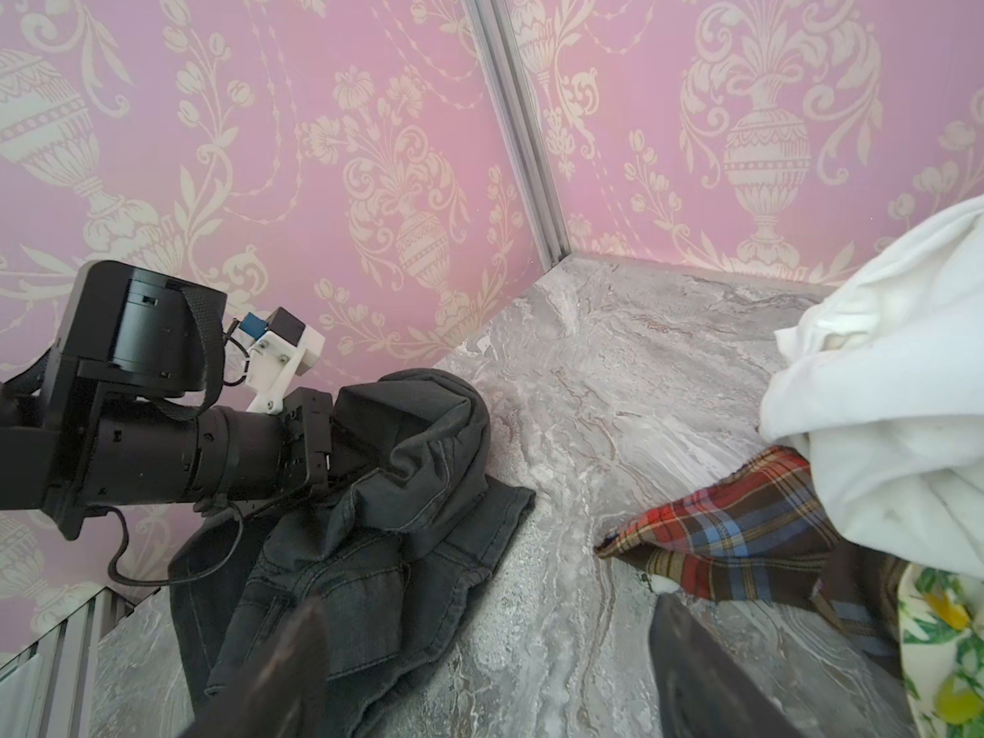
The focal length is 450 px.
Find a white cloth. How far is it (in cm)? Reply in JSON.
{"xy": [948, 394], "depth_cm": 15.2}
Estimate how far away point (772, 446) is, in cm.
33.7
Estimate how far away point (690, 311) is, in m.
0.487
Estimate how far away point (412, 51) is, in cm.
55.1
